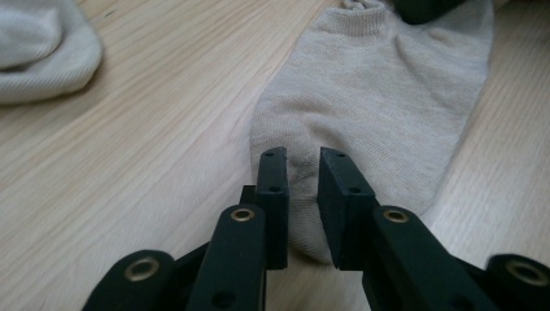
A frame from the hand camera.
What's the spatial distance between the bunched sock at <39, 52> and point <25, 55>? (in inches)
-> 0.2in
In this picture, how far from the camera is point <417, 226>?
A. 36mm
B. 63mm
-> B.
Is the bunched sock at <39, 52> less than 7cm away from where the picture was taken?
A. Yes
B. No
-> B.
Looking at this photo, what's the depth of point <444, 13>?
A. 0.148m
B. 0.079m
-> A.
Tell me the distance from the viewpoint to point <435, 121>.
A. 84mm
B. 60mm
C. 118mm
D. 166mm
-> C.
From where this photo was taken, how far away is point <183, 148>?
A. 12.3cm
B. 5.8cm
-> A.
